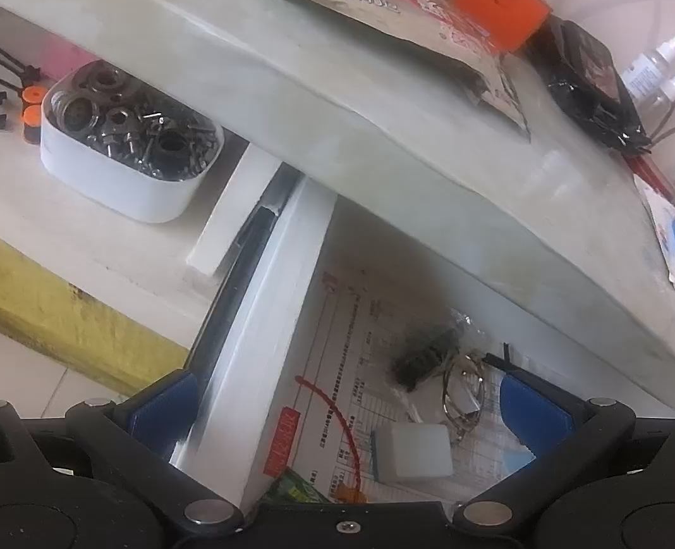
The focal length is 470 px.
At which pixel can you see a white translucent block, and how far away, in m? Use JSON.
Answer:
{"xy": [417, 453], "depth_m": 0.242}

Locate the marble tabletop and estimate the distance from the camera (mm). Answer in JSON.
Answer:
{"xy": [402, 154], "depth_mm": 154}

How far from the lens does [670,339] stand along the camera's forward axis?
0.663 feet

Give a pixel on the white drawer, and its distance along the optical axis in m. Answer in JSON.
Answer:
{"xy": [269, 294], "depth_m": 0.168}

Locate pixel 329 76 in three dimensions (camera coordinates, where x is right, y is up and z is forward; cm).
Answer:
(-0.3, 6.7, 15.0)

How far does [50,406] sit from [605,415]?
1.531ft

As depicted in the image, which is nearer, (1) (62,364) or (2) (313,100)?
(2) (313,100)

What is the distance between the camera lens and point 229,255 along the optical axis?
10.16 inches

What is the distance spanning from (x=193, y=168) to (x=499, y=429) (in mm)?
258

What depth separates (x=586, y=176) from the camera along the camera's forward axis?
0.249 metres

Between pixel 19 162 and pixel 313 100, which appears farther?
pixel 19 162

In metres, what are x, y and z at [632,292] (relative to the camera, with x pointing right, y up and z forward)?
(0.144, -0.010, 0.198)

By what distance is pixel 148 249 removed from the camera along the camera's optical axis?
25.1 cm

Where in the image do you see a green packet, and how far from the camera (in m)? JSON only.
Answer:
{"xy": [298, 486], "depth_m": 0.202}

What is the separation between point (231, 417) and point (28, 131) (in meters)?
0.229

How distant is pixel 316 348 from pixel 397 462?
0.080 m

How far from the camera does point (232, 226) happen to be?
0.237m

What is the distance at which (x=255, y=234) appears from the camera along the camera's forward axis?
0.738ft

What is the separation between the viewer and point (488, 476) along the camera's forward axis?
0.905 feet

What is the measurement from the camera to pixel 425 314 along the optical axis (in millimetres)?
327

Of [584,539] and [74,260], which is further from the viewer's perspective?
[74,260]
